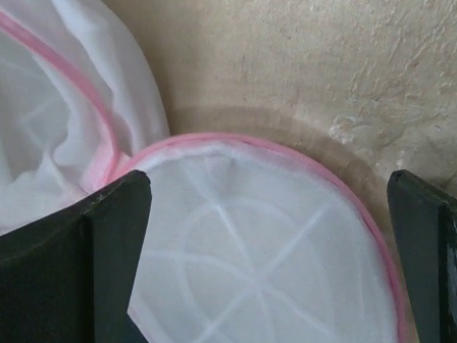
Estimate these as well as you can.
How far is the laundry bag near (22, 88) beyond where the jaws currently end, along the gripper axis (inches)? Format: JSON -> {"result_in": 3}
